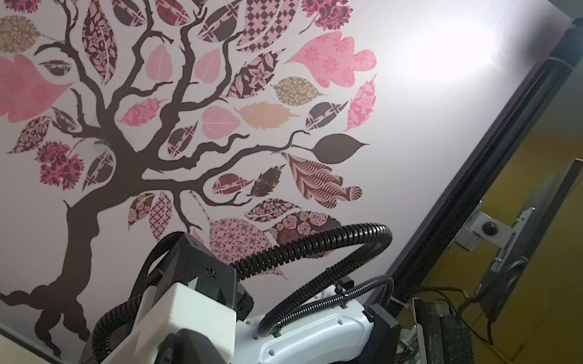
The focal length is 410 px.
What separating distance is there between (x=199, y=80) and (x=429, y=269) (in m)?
0.513

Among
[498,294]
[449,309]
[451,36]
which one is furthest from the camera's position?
[449,309]

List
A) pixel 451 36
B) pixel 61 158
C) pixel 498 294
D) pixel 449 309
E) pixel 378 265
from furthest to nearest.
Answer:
pixel 449 309, pixel 378 265, pixel 451 36, pixel 61 158, pixel 498 294

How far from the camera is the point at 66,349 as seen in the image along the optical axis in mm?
717

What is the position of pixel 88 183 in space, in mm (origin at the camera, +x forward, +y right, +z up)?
(667, -363, -2)

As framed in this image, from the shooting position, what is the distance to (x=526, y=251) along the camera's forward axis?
60.9cm

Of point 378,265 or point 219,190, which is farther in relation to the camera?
point 378,265

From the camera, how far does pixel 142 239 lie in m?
0.707

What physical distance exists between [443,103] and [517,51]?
14.4 centimetres

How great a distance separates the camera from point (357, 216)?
77.9 cm

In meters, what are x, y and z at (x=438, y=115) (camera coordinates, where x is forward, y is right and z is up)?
(0.772, 0.244, 0.111)

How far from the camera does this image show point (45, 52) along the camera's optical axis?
0.611m

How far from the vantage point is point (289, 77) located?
2.313 feet

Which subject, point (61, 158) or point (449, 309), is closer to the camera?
point (61, 158)

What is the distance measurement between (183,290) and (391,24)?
668mm

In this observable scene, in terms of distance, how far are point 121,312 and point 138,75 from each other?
0.495 m

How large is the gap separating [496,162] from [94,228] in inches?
28.11

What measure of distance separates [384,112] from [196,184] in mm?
349

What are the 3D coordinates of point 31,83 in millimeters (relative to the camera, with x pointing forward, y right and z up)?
(615, -446, 158)

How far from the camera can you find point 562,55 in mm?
767

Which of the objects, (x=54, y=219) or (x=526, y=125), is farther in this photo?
(x=526, y=125)

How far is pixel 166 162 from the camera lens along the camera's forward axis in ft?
2.262

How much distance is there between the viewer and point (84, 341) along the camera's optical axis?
0.721 meters
